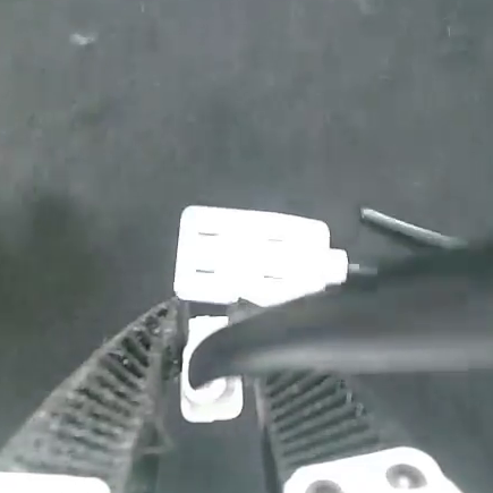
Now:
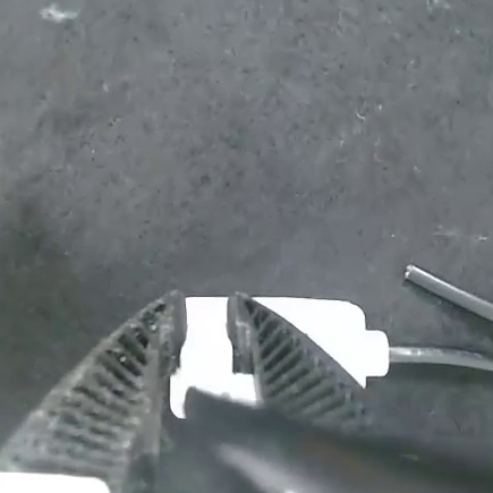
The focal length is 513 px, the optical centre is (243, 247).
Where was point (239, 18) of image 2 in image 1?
[218, 32]
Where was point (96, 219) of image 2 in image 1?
[120, 189]
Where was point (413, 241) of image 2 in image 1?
[366, 188]
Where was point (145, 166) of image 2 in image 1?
[155, 146]
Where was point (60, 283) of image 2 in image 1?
[95, 241]
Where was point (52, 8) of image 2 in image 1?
[77, 35]
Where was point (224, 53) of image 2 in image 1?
[209, 58]
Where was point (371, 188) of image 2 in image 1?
[330, 150]
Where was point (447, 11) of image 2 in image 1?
[374, 15]
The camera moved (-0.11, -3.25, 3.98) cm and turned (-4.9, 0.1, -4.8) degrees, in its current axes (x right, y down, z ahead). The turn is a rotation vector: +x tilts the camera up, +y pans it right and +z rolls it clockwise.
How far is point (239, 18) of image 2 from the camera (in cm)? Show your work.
Same point in image 1: (218, 32)
Lens distortion: small
Without the rotation = (218, 32) rotated by (4.9, -0.1, 4.8) degrees = (237, -23)
Disparity in y = -23 - 18 = -41 px
Pixels from centre = -23 - 247 = -270 px
Depth = (focal length * move down - pixels from centre * move ahead) / disparity = (513 * (-3.25) - (-270) * 3.98) / (-41) = (-1667.25 - (-1074.6)) / (-41) = -592.65 / (-41) = 14.5 cm
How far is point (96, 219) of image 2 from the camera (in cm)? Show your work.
Same point in image 1: (120, 189)
Lens distortion: small
Without the rotation = (120, 189) rotated by (4.9, -0.1, 4.8) degrees = (124, 134)
Disparity in y = 134 - 219 = -85 px
Pixels from centre = 134 - 247 = -113 px
Depth = (focal length * move down - pixels from centre * move ahead) / disparity = (513 * (-3.25) - (-113) * 3.98) / (-85) = (-1667.25 - (-449.74)) / (-85) = -1217.51 / (-85) = 14.3 cm
